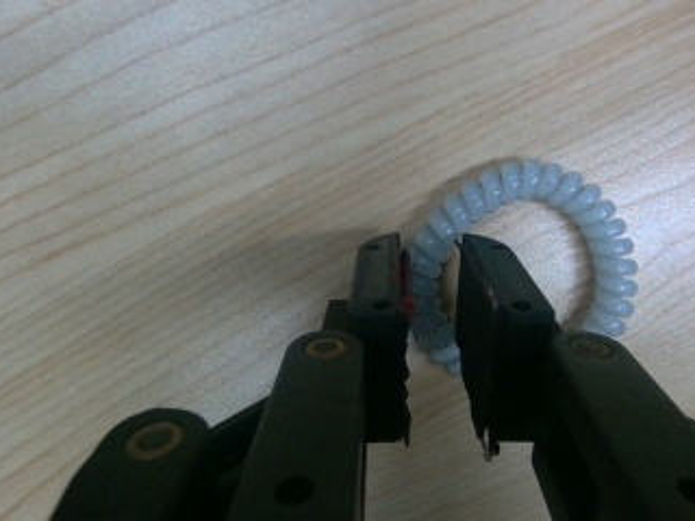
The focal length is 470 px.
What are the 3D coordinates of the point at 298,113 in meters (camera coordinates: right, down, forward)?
(-0.011, -0.033, 0.108)

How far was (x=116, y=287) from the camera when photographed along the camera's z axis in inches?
4.58

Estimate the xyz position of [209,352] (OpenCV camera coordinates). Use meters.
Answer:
(-0.033, 0.022, 0.118)

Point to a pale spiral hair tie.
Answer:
[570,209]

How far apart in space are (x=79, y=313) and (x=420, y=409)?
0.086 metres

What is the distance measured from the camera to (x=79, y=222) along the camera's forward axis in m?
0.114

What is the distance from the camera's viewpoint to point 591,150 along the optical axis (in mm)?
106

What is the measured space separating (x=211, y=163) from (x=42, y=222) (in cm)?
4.2

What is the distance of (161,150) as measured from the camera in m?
0.111

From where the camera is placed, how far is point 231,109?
109 mm

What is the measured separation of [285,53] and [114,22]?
0.124 ft

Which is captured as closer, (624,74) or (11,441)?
(624,74)

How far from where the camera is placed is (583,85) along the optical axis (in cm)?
10.4

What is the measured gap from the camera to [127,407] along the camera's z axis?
0.121 meters

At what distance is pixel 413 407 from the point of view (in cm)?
11.7

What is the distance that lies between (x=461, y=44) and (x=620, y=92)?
39mm
